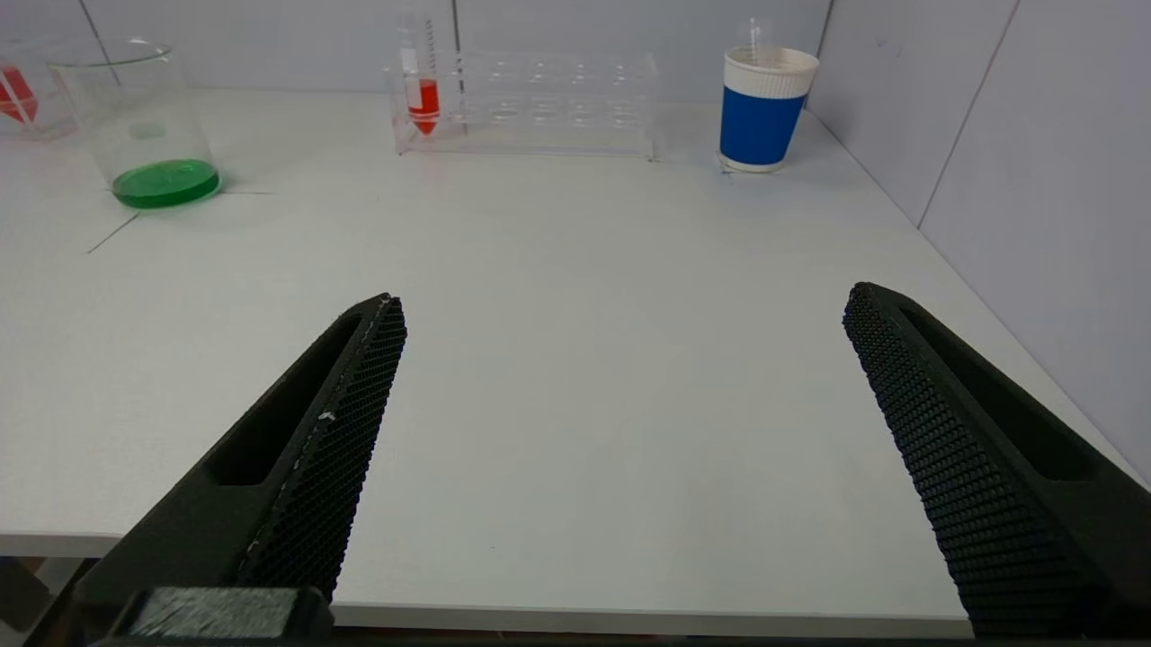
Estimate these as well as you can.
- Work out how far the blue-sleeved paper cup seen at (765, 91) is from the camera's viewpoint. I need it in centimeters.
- approx. 47.0 cm
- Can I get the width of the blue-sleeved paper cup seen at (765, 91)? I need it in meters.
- approx. 0.063 m
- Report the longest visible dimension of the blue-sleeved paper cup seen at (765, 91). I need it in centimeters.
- approx. 9.1 cm
